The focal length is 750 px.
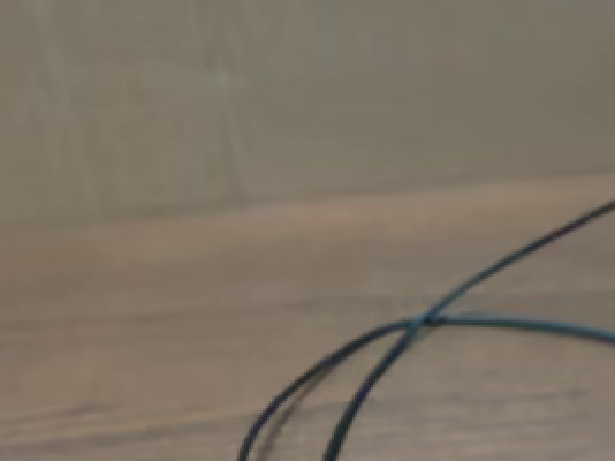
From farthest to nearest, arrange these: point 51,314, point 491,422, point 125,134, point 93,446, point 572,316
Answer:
point 125,134 → point 51,314 → point 572,316 → point 93,446 → point 491,422

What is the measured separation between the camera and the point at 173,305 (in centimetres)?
52.5

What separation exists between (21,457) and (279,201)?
1.020 feet

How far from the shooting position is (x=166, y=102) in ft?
2.06

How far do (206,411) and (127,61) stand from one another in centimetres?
32.4

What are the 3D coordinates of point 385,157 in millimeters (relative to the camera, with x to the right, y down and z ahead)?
(65, -61, 624)

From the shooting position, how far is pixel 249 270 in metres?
0.55

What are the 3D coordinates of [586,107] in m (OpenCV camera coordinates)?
(0.217, -0.097, 0.583)

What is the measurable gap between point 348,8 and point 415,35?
0.06 meters

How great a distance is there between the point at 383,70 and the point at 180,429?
12.75 inches

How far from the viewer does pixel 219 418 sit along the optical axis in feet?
1.35

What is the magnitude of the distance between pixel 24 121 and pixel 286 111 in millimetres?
237

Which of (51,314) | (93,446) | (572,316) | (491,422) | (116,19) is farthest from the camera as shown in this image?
(116,19)

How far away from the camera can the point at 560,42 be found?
562 mm

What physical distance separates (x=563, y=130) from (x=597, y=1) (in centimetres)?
10.2

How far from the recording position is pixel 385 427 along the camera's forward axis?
0.39 m

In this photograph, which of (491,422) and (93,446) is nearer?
(491,422)

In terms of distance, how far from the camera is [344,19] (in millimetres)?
575

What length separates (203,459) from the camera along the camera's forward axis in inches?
15.20

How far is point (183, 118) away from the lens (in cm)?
63.2

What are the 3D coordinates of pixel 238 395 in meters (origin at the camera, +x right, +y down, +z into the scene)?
(-0.039, 0.092, 0.426)

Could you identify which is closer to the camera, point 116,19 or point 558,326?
point 558,326

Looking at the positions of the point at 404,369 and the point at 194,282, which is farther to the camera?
the point at 194,282
